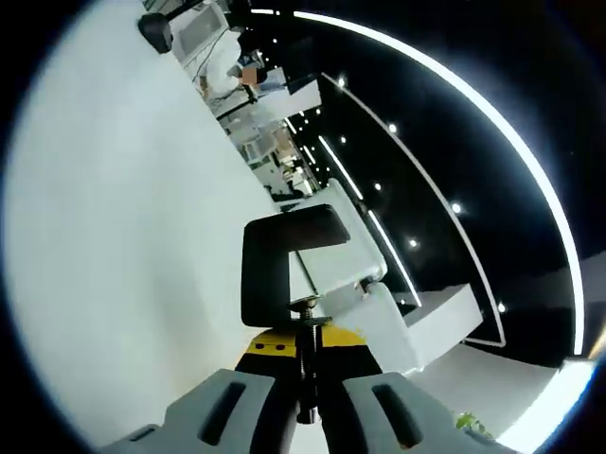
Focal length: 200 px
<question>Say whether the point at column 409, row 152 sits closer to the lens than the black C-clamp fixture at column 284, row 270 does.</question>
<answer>No</answer>
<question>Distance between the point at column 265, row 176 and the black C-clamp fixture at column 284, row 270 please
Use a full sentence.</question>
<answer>The point at column 265, row 176 and the black C-clamp fixture at column 284, row 270 sit about 2930 millimeters from each other.</answer>
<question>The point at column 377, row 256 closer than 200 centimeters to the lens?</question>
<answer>Yes</answer>
